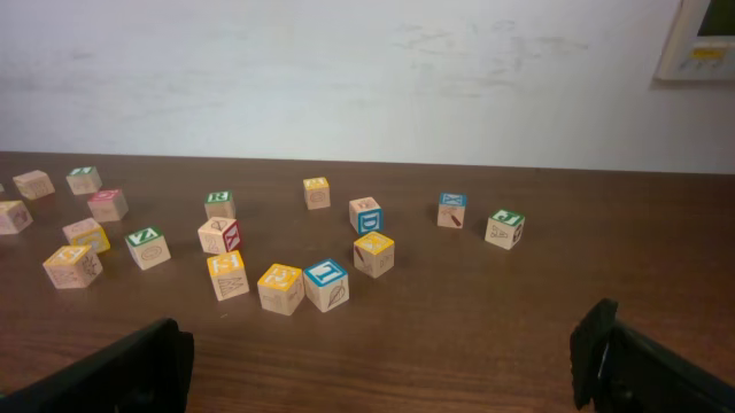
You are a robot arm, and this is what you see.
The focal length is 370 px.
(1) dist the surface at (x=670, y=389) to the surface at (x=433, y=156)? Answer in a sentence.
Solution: In the real scene, the surface at (x=670, y=389) and the surface at (x=433, y=156) are separated by 57.8 cm, point to point.
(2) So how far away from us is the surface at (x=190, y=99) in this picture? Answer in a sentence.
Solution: The camera is separated from the surface at (x=190, y=99) by 62.3 cm.
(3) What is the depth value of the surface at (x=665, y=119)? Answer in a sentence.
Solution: The z-distance from the camera to the surface at (x=665, y=119) is 55.9 cm.
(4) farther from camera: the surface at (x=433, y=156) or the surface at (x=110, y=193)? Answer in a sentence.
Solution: Of the surface at (x=433, y=156) and the surface at (x=110, y=193), the more remote from the camera is the surface at (x=433, y=156).
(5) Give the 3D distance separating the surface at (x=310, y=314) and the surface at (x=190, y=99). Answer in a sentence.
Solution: As the crow flies, the surface at (x=310, y=314) to the surface at (x=190, y=99) is 46.9 cm.
